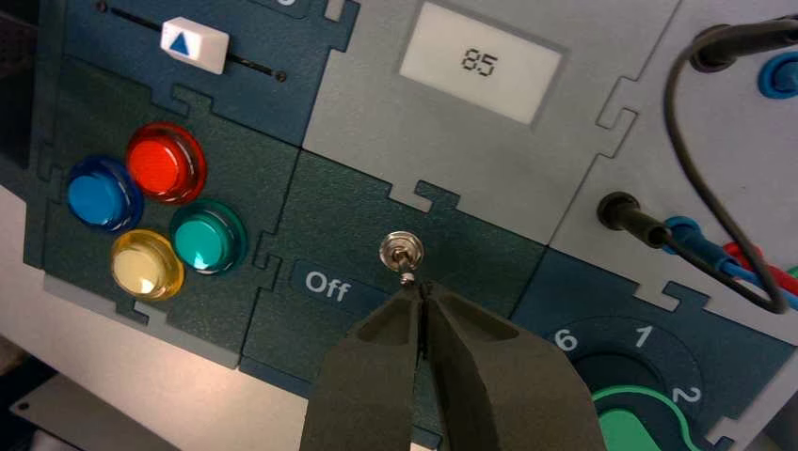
Question: open gripper how much for the top switch @ 401,252? Measure in centimeters. A rough figure will do.
Answer: approximately 2 cm

Question: Does the white slider @ 195,44 fit in 3 cm of space side to side?
Answer: yes

Question: How far away from the viewer does the top switch @ 401,252 sit? Measure in centimeters. A rough figure will do.
Answer: approximately 16 cm

Question: What's the 3D distance the white label plate @ 480,63 to the white slider @ 195,44? Measure in centimeters. A rough figure will do.
Answer: approximately 9 cm

